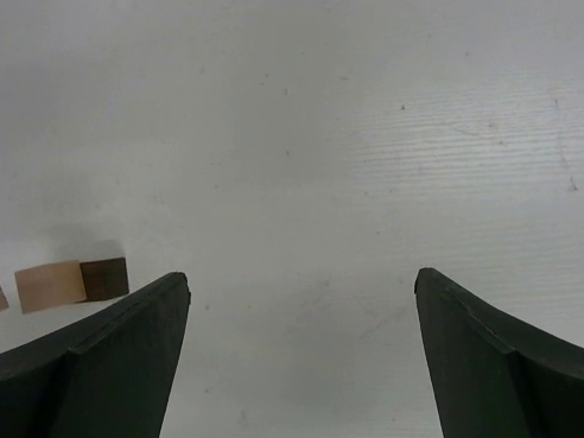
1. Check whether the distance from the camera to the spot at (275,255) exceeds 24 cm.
yes
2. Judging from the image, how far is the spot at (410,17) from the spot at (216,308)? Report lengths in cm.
25.2 cm
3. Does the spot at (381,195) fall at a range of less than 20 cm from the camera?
no
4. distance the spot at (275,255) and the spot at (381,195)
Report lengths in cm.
8.8 cm
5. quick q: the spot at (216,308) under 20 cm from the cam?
no
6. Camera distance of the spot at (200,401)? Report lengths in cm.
36.0 cm
